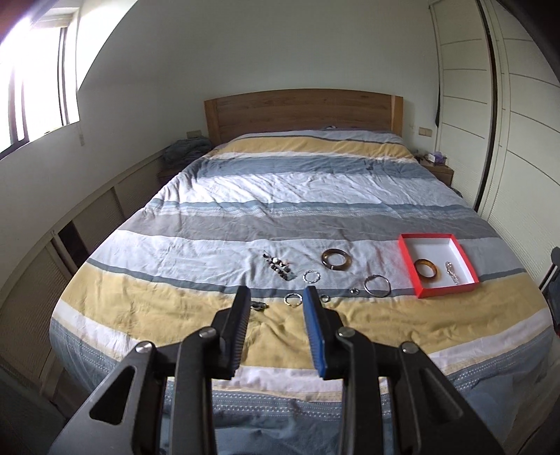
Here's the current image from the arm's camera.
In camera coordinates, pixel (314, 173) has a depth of 108.2 cm.
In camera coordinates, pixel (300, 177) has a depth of 104.4 cm.
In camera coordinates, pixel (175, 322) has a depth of 41.6 cm.
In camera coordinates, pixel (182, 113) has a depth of 176.1 cm.
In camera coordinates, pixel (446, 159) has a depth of 156.0 cm.
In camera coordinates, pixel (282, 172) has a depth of 112.0 cm.
